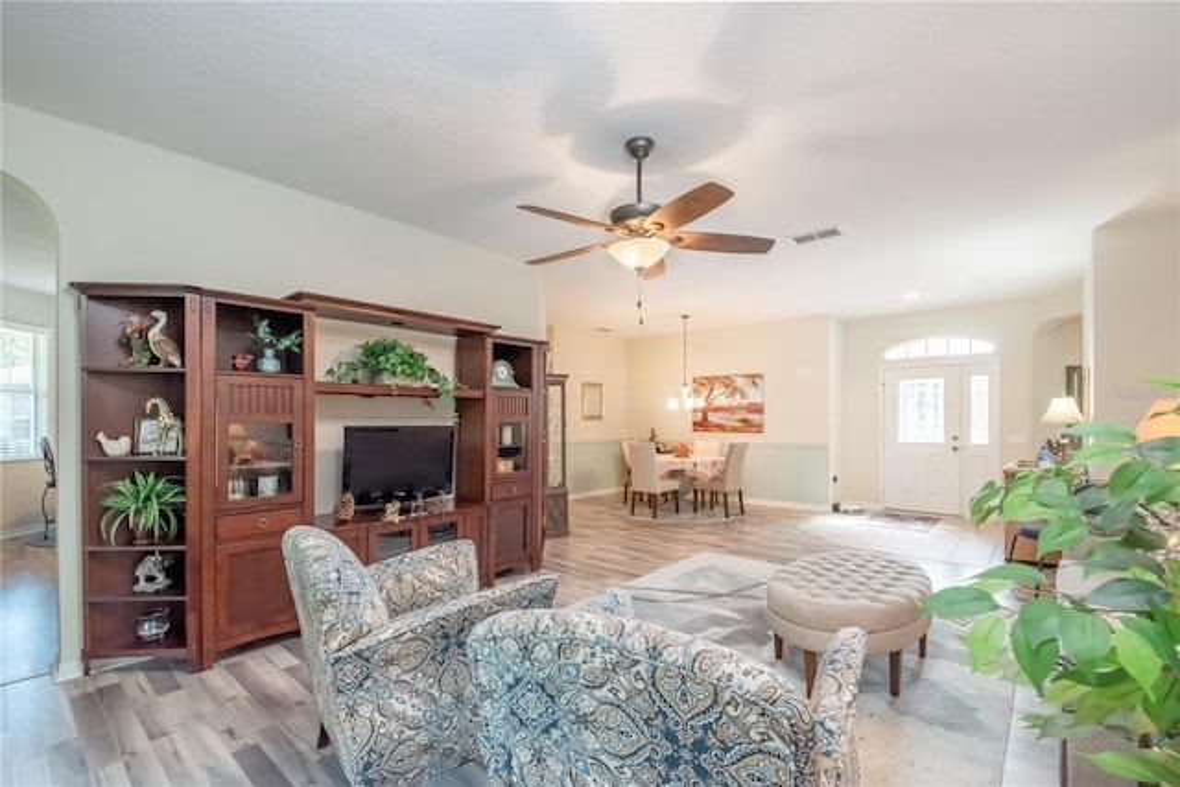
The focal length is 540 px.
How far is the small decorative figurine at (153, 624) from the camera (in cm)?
295.1
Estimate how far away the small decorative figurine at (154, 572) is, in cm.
296.9
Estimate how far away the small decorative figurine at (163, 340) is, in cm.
289.3
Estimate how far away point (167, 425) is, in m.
2.916
